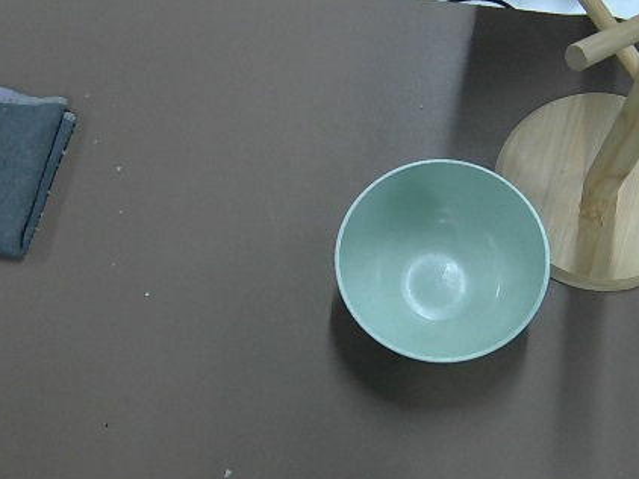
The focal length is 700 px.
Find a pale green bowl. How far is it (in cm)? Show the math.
Position in the image: (444, 250)
Edge pixels: (368, 187), (515, 334)
Span in pixels = √((515 - 368)² + (334 - 187)²) = 208 px
Actual span ≈ 13.2 cm
Distance from the camera = focal length × actual span / span in pixels = 700 × 13.2 / 208 = 44.4 cm
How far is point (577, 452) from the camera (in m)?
0.457
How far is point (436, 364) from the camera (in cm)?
47.6
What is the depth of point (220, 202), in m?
0.514
